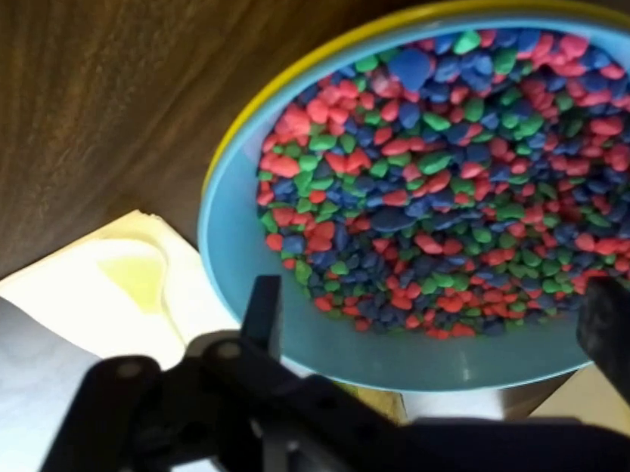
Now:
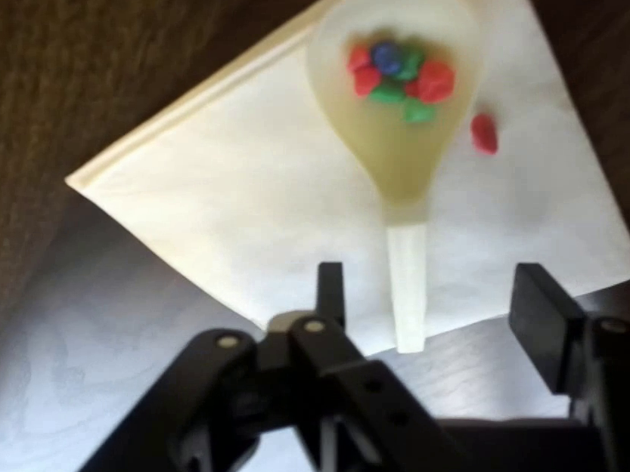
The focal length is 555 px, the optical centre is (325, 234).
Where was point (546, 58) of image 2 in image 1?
[194, 253]
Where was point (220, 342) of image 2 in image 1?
on the gripper
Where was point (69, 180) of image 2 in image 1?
out of view
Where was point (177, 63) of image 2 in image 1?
[37, 248]
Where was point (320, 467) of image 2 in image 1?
on the gripper
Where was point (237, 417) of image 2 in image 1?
on the gripper
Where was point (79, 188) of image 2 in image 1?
out of view
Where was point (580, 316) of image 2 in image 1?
on the gripper
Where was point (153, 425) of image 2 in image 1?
on the gripper
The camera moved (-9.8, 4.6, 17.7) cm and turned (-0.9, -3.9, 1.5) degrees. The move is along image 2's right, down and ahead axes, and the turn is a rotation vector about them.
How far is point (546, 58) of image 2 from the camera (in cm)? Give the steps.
Match in image 1: (194, 253)
Lens distortion: small
Corrected for the turn = (194, 253) rotated by (0.9, 3.9, -1.5) degrees = (234, 247)
Shift in x = 234 - 546 = -312 px
Pixels from centre = 234 - 325 = -91 px
Depth = (focal length × move right - pixels from centre × move ahead) / shift = (555 × (-9.8) - (-91) × 17.7) / (-312) = (-5439 - (-1610.7)) / (-312) = -3828.3 / (-312) = 12.3 cm
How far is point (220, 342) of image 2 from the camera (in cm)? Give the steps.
Match in image 1: it moves with the camera, so can't triangulate
Depth ≈ 11.5 cm
